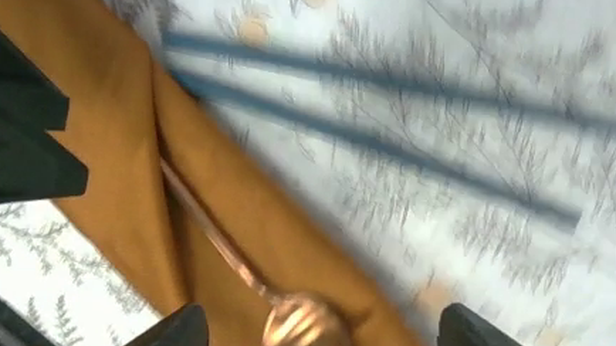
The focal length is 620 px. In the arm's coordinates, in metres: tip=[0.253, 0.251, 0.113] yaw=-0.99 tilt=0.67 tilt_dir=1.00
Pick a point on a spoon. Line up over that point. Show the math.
Spoon: pixel (304, 336)
Where the gripper would land: (408, 215)
Error right in the picture ≈ -0.039 m
Error up in the picture ≈ -0.050 m
Picture right, in the arm's axes = (cos(yaw), sin(yaw)) = (cos(-0.99), sin(-0.99)) = (0.549, -0.836)
Picture up, in the arm's axes = (-sin(yaw), cos(yaw)) = (0.836, 0.549)
Move = error right × picture right + error up × picture up = -0.039 × (0.549, -0.836) + (-0.050) × (0.836, 0.549) = (-0.063, 0.005) m
Goal = tip + move = (0.253, 0.251) + (-0.063, 0.005) = (0.190, 0.256) m
Distance to move = √((-0.063)² + 0.005²) = 0.063 m
Already lined up (within 0.02 m)? 0.063 ≥ 0.02, so no
